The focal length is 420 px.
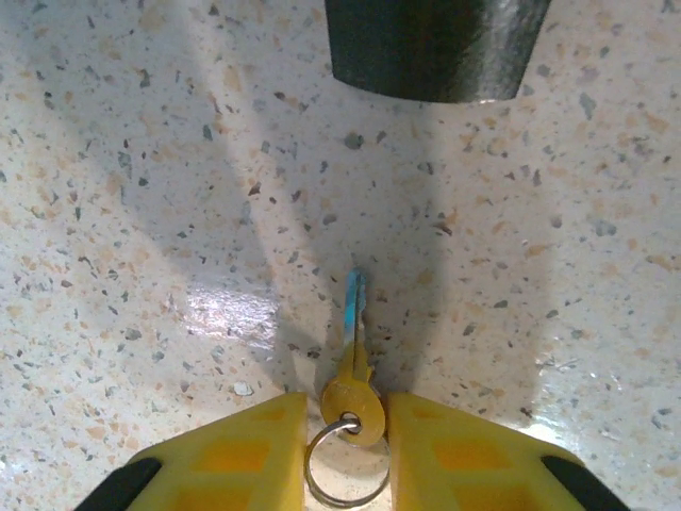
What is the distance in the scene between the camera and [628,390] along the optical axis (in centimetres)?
8.3

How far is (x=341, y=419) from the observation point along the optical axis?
0.280 feet

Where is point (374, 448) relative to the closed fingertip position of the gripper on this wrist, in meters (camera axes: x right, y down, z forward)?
(0.006, 0.009, 0.004)

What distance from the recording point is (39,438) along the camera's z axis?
0.12 m

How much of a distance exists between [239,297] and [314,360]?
0.02 m

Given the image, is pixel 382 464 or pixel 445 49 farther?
pixel 382 464

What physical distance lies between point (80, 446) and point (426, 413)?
0.10 m

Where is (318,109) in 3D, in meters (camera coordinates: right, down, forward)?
(-0.005, -0.029, 0.081)

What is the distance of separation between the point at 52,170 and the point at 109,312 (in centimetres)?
3.5

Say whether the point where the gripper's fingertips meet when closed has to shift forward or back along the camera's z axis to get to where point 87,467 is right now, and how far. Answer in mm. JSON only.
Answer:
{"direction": "forward", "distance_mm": 21}

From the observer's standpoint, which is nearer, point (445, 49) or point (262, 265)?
point (445, 49)

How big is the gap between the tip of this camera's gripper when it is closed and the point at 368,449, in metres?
0.01

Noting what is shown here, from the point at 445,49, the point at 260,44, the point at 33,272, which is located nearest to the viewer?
the point at 445,49

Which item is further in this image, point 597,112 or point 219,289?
point 219,289

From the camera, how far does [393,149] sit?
81 mm

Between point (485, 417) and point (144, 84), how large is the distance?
0.333 feet

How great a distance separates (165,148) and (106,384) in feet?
0.21

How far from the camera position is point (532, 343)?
8.4 centimetres

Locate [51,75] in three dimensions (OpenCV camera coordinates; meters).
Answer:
(-0.063, -0.040, 0.090)

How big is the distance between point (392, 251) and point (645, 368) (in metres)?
0.06

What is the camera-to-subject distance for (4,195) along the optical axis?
0.324 ft

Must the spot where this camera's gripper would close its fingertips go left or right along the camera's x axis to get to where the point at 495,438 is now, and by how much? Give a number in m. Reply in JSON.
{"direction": "right", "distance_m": 0.024}

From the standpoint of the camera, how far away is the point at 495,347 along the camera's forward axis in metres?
0.09

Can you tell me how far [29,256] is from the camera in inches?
4.00

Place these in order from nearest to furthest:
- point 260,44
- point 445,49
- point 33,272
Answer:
point 445,49 → point 260,44 → point 33,272

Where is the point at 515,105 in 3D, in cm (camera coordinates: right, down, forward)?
(3.1, -2.8, 7.5)

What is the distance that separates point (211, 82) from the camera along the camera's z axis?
0.08m
